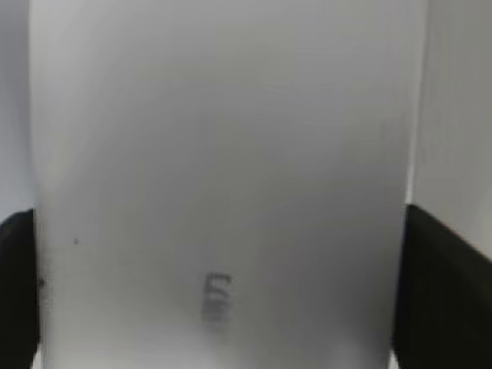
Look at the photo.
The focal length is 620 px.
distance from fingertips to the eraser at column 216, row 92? Approx. 1.4 in.
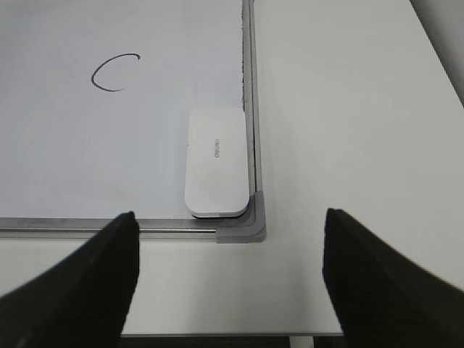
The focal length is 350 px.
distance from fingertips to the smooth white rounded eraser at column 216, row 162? Approx. 8.9 in.
